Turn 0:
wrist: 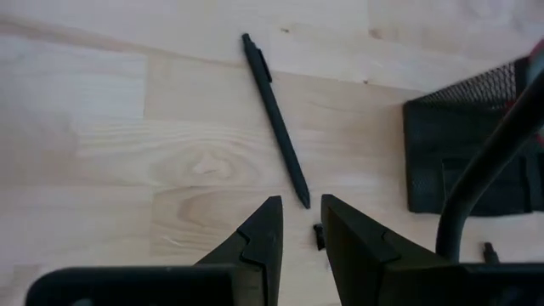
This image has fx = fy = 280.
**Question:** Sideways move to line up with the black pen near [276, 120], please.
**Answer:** 0.3 inches to the left

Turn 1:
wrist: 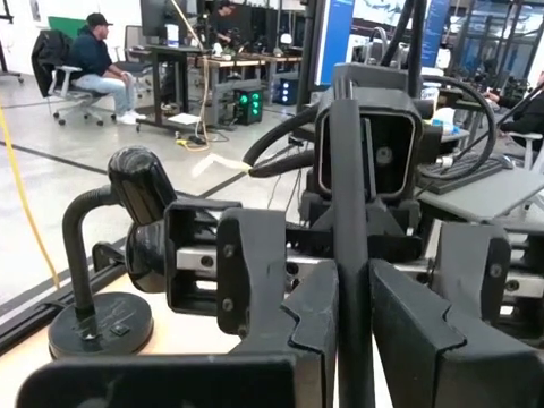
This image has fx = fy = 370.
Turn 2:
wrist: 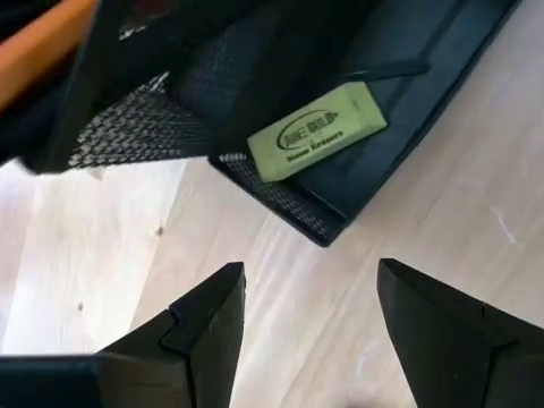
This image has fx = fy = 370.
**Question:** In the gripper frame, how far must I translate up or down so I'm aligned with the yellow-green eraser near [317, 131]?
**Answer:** 1.4 inches up

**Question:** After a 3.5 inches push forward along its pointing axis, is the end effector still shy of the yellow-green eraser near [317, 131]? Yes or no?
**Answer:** no

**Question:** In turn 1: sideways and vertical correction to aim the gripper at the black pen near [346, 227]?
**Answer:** 0.0 inches to the left / 0.5 inches up

